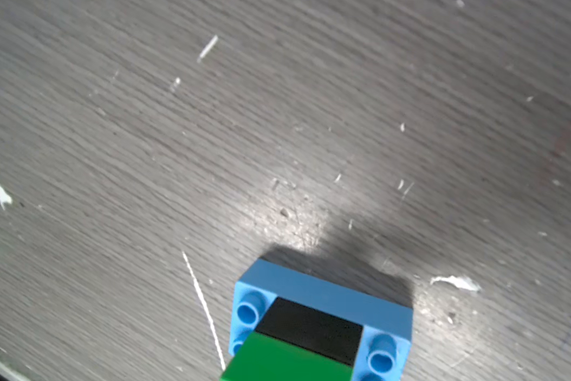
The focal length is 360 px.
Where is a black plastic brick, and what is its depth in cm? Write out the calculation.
Position in the image: (311, 333)
Edges: (266, 312), (358, 347)
Apparent span = sqrt((358 - 266)^2 + (347 - 312)^2) = 98 px
Actual span: about 3.0 cm
Depth = focal length * actual span / apparent span = 360 * 3.0 / 98 = 11.0 cm
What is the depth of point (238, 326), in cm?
13.2
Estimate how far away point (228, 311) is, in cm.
15.8
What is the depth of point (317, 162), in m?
0.125
